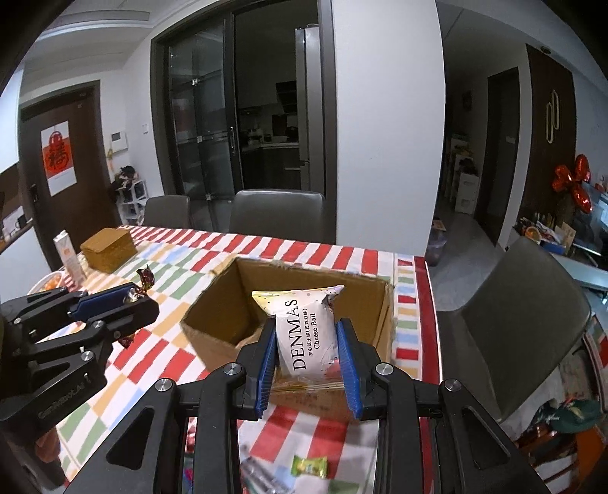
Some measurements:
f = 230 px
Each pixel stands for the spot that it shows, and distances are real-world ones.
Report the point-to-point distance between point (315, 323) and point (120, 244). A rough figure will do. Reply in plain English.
The real-world distance between point (315, 323) and point (120, 244) is approximately 82 cm.
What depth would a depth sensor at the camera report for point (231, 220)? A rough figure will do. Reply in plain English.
Looking through the camera, point (231, 220) is about 85 cm away.
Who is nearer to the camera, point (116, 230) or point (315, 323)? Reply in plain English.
Measured from the camera, the closer of point (116, 230) and point (315, 323) is point (315, 323).
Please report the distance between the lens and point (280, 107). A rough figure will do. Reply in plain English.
The estimated depth of point (280, 107) from the camera is 310 cm.
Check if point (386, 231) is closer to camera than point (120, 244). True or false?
false
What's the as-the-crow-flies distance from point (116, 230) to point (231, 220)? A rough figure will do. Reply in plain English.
The segment joining point (116, 230) and point (231, 220) has a length of 48 cm.
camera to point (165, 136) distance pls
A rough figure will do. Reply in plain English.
By my estimate, point (165, 136) is 156 cm from the camera.
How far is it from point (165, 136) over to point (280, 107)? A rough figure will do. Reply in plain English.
The real-world distance between point (165, 136) and point (280, 107) is approximately 220 cm.
